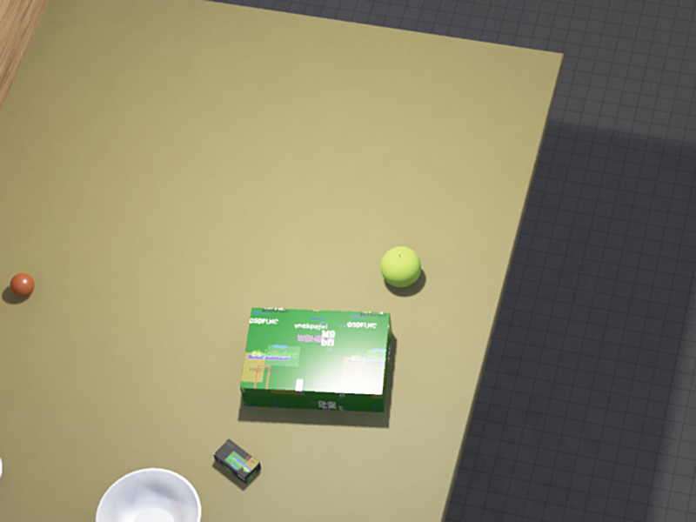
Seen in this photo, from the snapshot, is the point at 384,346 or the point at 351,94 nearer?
the point at 384,346

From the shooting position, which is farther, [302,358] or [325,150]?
[325,150]

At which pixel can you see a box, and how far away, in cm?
(317, 359), 314.8 cm

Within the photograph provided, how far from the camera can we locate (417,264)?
3251 mm

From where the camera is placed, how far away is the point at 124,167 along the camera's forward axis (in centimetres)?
348.0

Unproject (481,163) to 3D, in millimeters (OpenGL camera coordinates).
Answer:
(237, 174, -3420)

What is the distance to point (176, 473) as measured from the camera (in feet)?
10.06

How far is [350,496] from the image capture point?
307.3cm

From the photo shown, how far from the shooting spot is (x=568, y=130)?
4.40 m

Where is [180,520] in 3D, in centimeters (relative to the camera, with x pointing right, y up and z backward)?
(-26.7, -41.4, -306.7)

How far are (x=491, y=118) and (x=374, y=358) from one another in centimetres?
57.4

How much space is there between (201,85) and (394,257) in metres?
0.57

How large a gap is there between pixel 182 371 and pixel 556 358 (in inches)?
43.48

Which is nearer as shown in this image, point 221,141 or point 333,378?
point 333,378

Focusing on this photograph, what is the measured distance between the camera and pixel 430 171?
341.8 centimetres

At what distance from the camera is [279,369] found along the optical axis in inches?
123.77

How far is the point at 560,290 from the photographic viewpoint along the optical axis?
416.0cm

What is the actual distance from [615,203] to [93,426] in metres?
1.55
